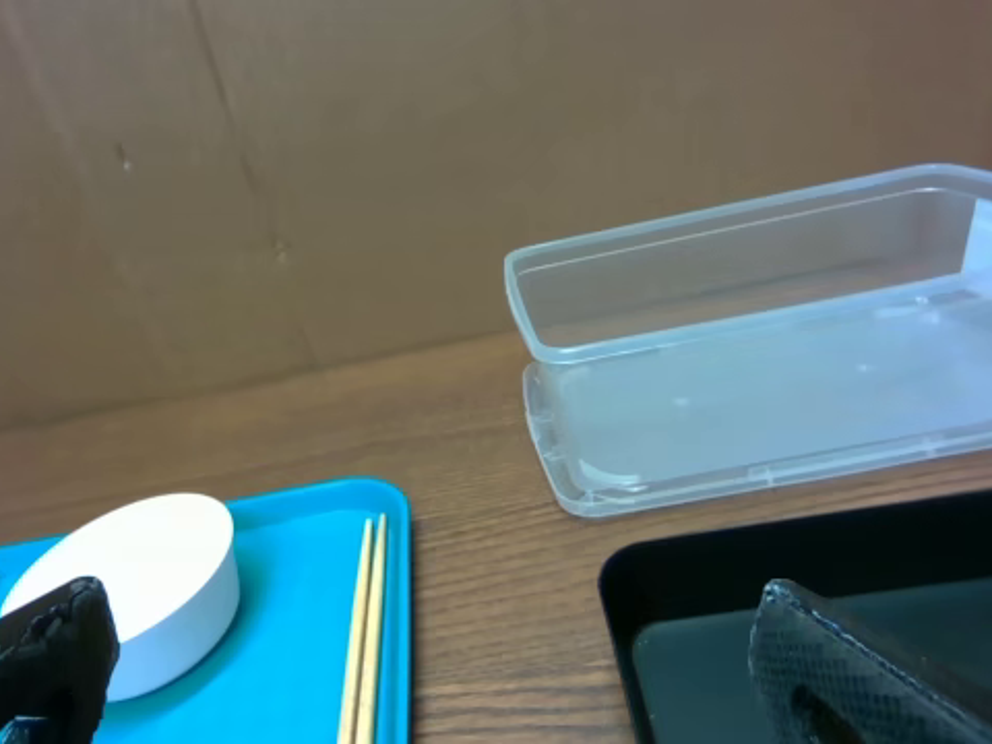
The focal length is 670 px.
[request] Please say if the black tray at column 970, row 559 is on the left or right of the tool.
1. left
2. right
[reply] 2. right
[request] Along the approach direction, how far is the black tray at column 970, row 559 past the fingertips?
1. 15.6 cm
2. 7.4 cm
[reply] 1. 15.6 cm
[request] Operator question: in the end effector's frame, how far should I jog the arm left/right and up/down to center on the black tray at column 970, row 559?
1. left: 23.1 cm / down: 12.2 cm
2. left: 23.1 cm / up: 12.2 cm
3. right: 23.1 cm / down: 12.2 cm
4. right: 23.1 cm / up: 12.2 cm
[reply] 3. right: 23.1 cm / down: 12.2 cm
